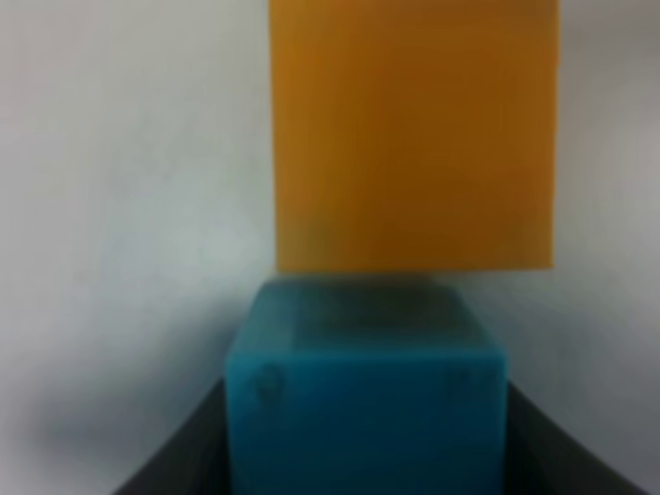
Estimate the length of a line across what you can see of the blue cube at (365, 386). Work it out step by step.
Real span ≈ 4.0 cm
Edges: (225, 386), (507, 386)
Span in pixels = 507 - 225 = 282 px
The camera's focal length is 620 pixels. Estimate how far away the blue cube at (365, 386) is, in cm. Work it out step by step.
Depth = focal length × real span / span in pixels = 620 × 4.0 / 282 = 8.8 cm
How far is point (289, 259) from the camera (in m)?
0.089
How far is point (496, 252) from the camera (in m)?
0.087
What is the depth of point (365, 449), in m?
0.088
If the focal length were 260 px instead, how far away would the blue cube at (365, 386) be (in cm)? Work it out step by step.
Depth = focal length × real span / span in pixels = 260 × 4.0 / 282 = 3.7 cm
